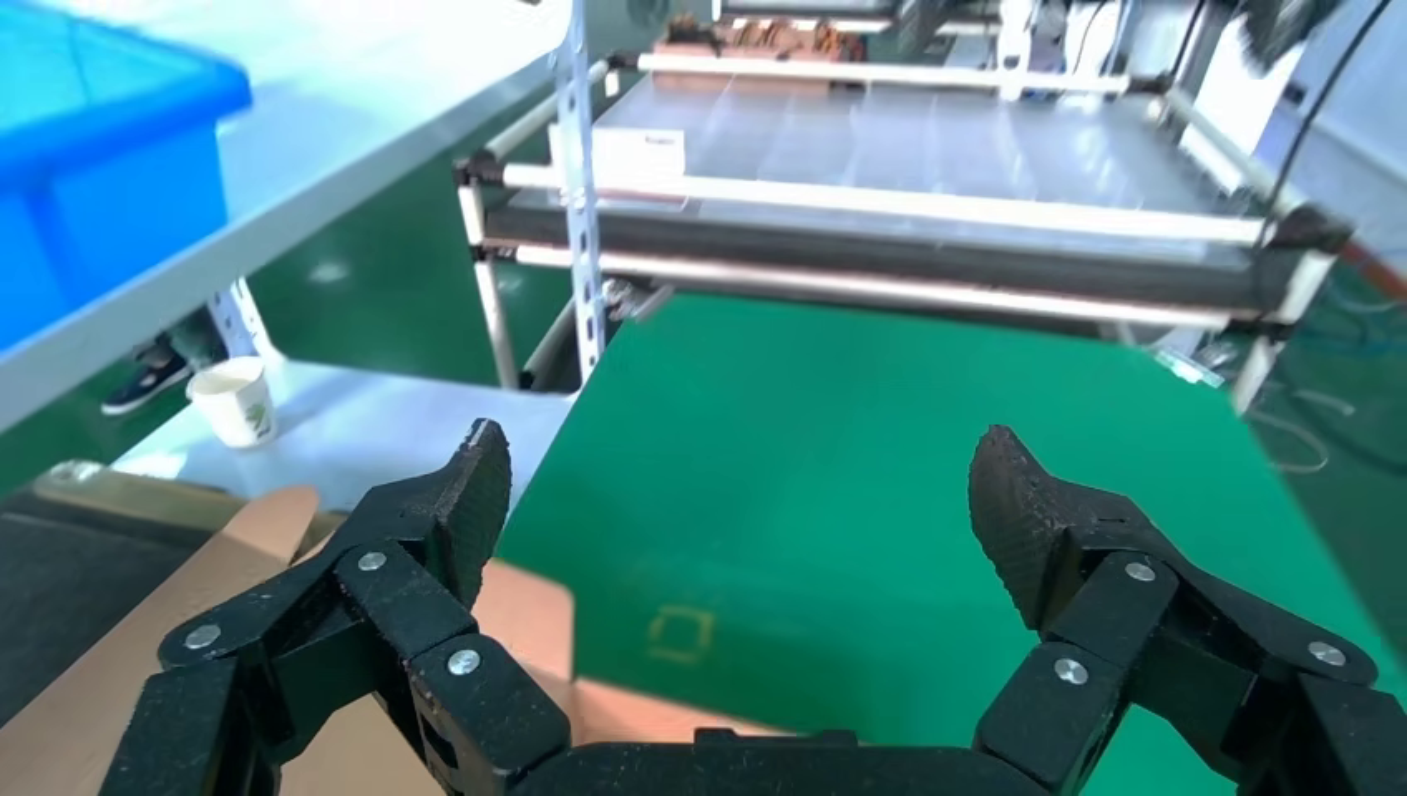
Give an estimate of the overall length of the paper cup. I'd say 94 mm.
For this image, determine the depth of the paper cup. Roughly 732 mm.
